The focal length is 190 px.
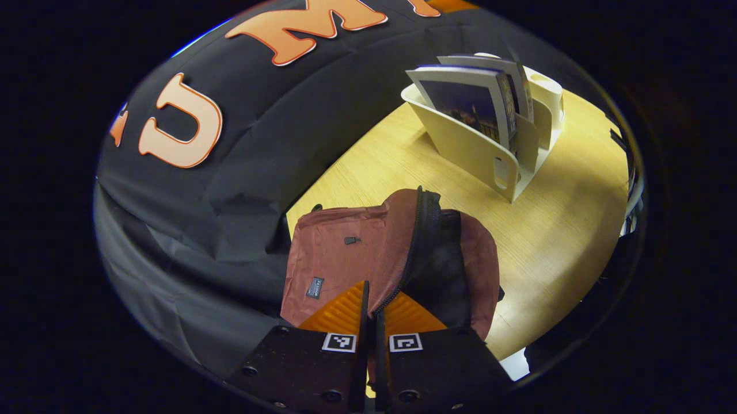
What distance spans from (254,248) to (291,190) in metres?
0.279

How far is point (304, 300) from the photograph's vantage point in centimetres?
29.8

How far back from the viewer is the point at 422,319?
8.4cm

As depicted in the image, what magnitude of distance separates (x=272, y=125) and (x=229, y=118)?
131 mm

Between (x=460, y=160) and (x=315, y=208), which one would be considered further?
(x=315, y=208)

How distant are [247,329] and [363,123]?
91.9cm

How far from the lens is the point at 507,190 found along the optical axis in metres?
0.249

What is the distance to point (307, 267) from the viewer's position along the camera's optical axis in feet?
1.128

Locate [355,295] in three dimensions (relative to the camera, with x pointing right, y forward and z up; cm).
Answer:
(-0.8, 11.3, -6.5)

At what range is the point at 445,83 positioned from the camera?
0.186 m

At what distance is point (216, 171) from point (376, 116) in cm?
56.9

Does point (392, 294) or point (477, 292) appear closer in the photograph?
point (392, 294)

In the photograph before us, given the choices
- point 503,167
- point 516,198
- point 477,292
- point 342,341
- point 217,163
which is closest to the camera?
point 342,341

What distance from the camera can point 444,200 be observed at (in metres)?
0.352

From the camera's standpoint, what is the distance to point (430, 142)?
17.29 inches

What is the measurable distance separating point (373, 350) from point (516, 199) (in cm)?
35.7

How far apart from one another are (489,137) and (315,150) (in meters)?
0.490

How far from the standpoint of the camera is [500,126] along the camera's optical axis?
0.583 ft

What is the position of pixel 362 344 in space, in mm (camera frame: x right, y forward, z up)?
(-3, 64, -71)

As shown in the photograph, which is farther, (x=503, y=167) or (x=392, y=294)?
(x=503, y=167)

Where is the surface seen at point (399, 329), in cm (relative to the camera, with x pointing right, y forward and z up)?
(1.6, 7.7, -7.0)

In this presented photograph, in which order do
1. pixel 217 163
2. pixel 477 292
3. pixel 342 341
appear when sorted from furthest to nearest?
pixel 217 163 → pixel 477 292 → pixel 342 341

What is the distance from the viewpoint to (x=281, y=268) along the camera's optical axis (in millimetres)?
583
